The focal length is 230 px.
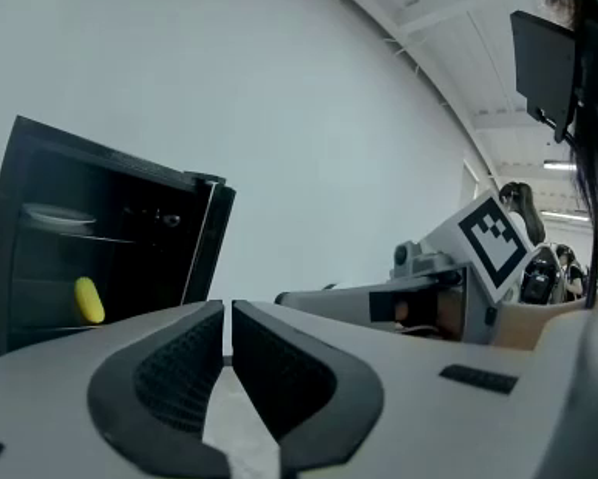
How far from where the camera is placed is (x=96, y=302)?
42.0 cm

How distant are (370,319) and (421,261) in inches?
2.66

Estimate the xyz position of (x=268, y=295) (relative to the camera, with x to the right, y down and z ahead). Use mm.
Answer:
(-172, 335, 1398)

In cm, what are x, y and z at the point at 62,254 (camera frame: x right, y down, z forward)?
(-62.4, 8.1, 43.7)

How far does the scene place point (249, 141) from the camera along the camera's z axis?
1097 mm

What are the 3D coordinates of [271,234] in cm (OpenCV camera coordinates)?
(-15.1, -2.8, 130.7)

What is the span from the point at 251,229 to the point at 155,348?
1.177m

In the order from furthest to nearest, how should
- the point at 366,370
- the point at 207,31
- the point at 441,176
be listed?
1. the point at 441,176
2. the point at 207,31
3. the point at 366,370

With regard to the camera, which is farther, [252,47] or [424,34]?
[424,34]

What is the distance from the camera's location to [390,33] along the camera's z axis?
1.533 m

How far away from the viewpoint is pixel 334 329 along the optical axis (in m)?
0.089

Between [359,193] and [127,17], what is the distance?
68.98 inches

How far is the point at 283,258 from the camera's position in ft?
4.594

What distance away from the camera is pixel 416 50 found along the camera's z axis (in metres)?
1.705

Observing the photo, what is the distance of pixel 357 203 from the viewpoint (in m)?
1.688

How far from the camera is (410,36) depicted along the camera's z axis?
1.564 meters

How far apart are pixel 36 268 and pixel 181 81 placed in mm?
961

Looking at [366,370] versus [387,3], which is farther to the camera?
[387,3]

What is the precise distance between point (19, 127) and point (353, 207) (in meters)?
1.701

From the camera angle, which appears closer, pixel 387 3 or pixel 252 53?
pixel 252 53

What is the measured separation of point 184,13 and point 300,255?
151.3cm

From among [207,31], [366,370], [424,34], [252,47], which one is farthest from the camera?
[424,34]

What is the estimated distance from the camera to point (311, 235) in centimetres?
148.9
